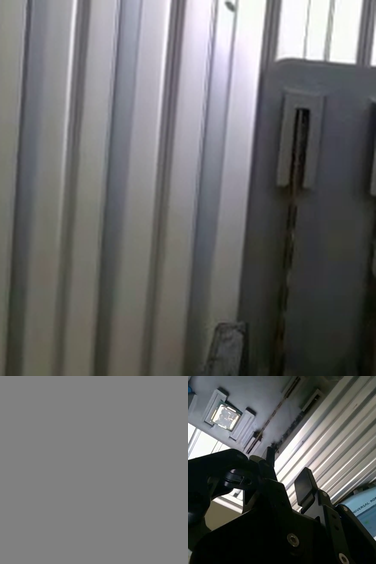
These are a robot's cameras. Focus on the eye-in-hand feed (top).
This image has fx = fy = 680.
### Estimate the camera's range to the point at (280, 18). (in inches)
roughly 10.9 in

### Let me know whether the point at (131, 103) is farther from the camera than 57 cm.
no

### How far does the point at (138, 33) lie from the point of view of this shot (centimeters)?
roughly 28.7 cm

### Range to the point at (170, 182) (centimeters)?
roughly 29.4 cm

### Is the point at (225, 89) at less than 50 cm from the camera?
yes

